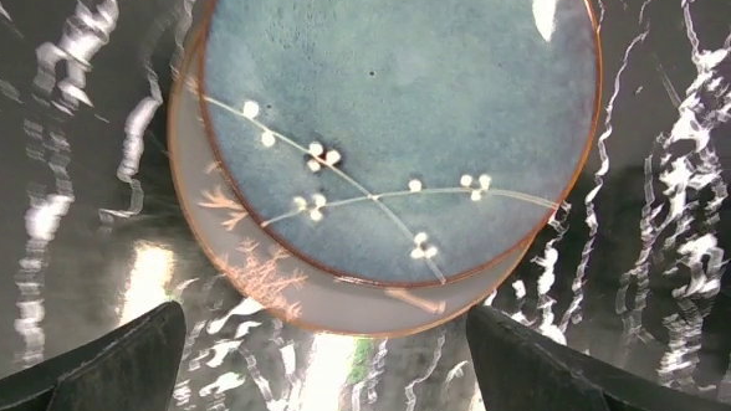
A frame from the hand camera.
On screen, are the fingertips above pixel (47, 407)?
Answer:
Yes
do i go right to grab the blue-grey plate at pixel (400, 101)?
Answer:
Yes
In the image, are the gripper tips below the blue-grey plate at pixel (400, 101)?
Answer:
Yes
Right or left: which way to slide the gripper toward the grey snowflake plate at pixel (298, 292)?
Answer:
Left
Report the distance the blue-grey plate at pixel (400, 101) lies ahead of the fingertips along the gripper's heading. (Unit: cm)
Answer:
15.5 cm
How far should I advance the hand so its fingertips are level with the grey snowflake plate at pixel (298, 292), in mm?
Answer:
73 mm
